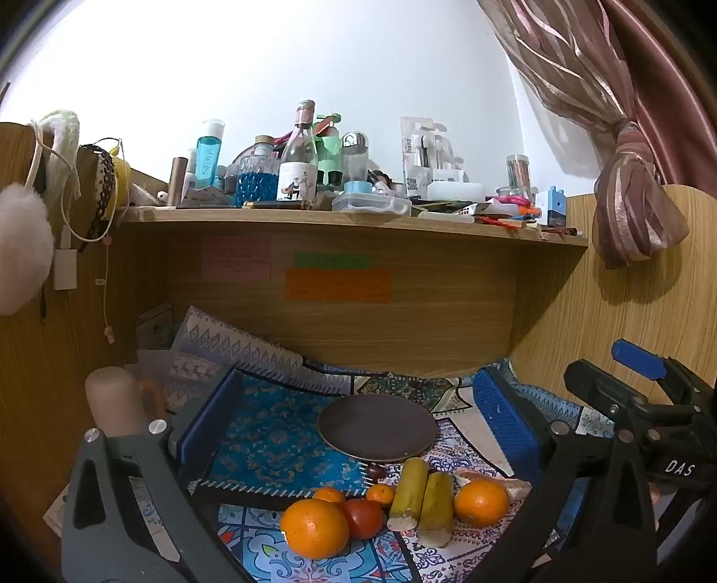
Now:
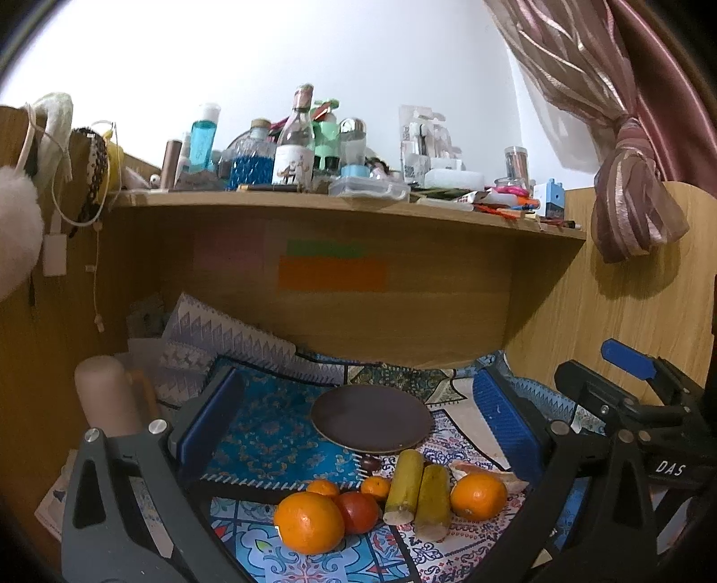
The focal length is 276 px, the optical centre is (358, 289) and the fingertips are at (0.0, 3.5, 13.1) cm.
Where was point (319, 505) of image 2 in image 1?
[324, 511]
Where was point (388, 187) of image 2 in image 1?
[390, 202]
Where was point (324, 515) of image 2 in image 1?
[329, 520]
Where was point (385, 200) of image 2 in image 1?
[387, 215]
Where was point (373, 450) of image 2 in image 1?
[378, 458]
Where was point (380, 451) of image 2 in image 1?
[386, 460]
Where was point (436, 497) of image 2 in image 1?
[440, 503]
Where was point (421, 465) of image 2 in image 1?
[426, 472]
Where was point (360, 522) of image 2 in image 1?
[365, 528]
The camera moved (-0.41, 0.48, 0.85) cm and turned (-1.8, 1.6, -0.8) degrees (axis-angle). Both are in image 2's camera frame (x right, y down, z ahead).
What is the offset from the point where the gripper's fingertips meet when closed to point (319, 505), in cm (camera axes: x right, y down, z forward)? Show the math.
Same point in image 1: (324, 511)
Lens distortion: too large to triangulate
Depth ~ 17.9 cm
Right of the camera ~ -3.3 cm
Down from the camera ~ 18.3 cm
Offset = (right, down, depth) - fingertips = (-3.3, 18.3, 17.9) - (0.0, 3.5, 13.1) = (-3.3, 14.8, 4.8) cm
Is that point where the fingertips would close? no
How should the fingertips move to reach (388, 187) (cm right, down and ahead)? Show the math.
Same point in image 1: (390, 202)
Lens distortion: small
Without the rotation = (390, 202) rotated by (1.8, -1.6, 0.8) degrees = (384, 193)
Shift in y = 193 - 187 = 6 px, too small to triangulate
Depth ~ 29.3 cm
Right of the camera ~ 3.4 cm
Down from the camera ~ -11.4 cm
Offset = (right, down, depth) - fingertips = (3.4, -11.4, 29.3) - (0.0, 3.5, 13.1) = (3.4, -14.9, 16.2) cm
Is that point where the fingertips would close? no
